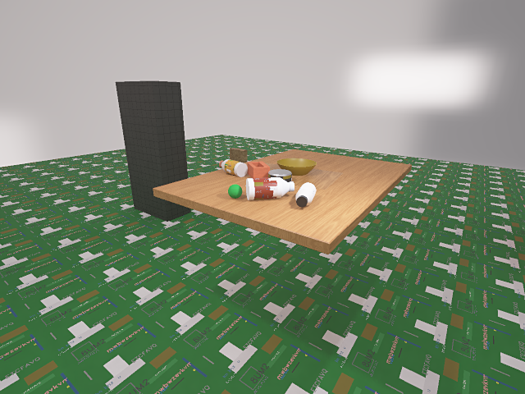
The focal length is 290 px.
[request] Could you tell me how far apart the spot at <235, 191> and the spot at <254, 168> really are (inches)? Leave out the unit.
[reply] 8.9
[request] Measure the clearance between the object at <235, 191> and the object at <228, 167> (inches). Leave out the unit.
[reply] 7.7
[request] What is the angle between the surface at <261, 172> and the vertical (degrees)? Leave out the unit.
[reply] 0
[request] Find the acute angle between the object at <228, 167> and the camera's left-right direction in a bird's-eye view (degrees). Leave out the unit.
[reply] 46
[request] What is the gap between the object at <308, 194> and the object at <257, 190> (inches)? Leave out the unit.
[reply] 0.6
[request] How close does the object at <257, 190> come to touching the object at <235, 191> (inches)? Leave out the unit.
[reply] 0.5
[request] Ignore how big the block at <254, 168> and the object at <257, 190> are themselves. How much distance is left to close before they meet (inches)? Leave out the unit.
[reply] 6.7
